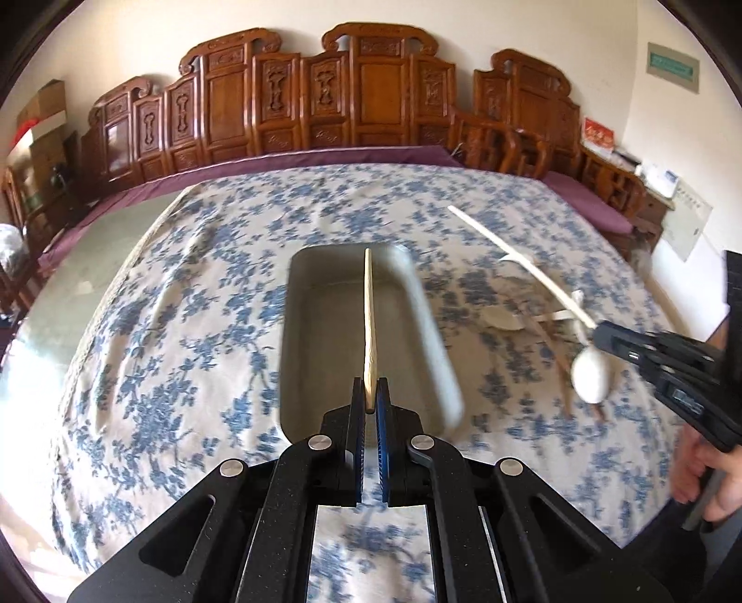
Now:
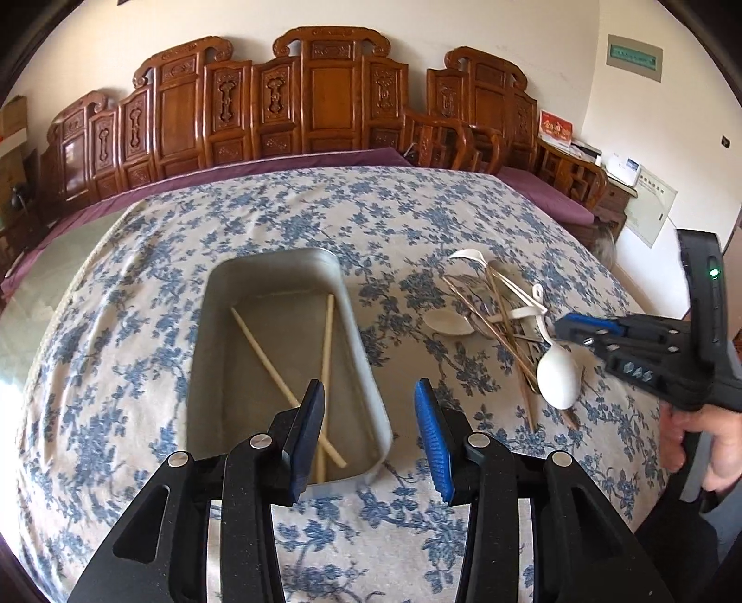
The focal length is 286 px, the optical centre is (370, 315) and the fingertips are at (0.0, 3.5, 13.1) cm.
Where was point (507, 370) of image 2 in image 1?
[548, 365]
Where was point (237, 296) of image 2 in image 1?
[311, 281]
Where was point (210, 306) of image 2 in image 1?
[291, 289]
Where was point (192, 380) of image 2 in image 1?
[280, 355]
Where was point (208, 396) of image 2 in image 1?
[289, 370]
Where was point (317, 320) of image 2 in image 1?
[386, 308]
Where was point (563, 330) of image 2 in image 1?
[604, 337]
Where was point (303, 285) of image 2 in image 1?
[375, 276]
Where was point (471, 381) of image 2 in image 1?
[518, 371]
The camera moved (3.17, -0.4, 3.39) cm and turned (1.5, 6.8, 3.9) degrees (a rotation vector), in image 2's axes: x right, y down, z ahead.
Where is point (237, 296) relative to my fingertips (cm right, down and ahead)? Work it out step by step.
Match in image 1: (311, 281)
Lens distortion: too large to triangulate
Depth ≈ 27.3 cm
Right of the camera ≈ -13.8 cm
Down from the camera ≈ -2.0 cm
Offset = (right, down, depth) - fingertips = (-13.8, -2.0, 27.3) - (0.0, 3.5, 13.1) = (-13.8, -5.5, 14.2) cm
Between the fingers? no
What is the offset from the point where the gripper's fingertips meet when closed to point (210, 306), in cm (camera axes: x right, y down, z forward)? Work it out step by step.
Match in image 1: (291, 289)
Lens distortion: too large to triangulate
Depth ≈ 22.1 cm
Right of the camera ≈ -14.0 cm
Down from the camera ≈ -0.8 cm
Offset = (right, down, depth) - fingertips = (-14.0, -0.8, 22.1) - (0.0, 3.5, 13.1) = (-14.0, -4.3, 9.0) cm
Between the fingers? no
